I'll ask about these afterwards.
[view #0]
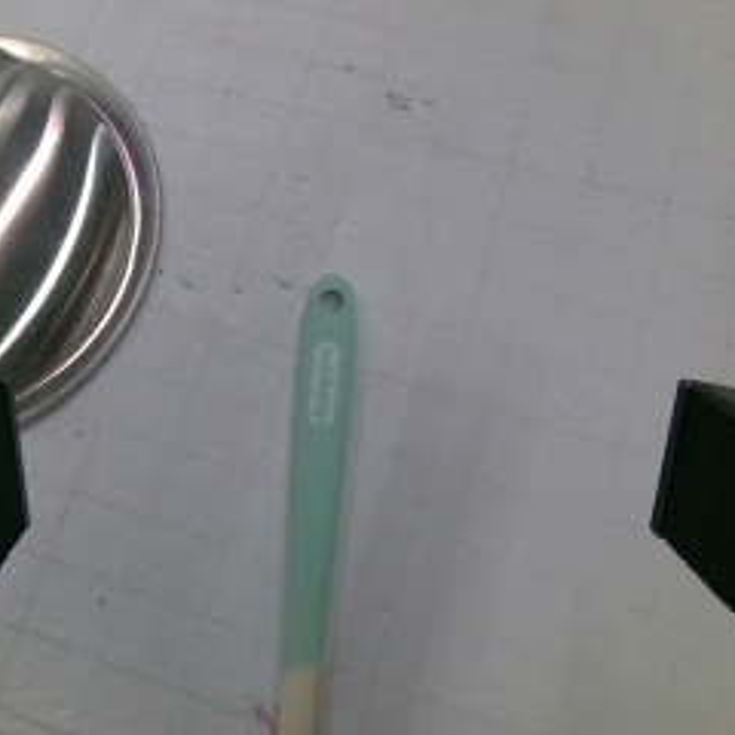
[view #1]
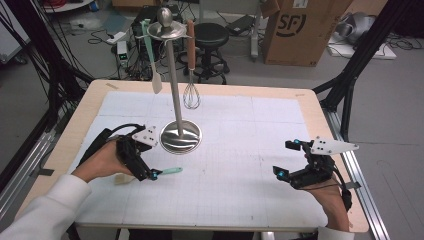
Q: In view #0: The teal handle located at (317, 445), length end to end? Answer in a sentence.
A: I'd put the teal handle located at (317, 445) at 10.9 cm.
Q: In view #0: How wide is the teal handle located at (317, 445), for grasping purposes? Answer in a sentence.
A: That'd be about 1.5 cm.
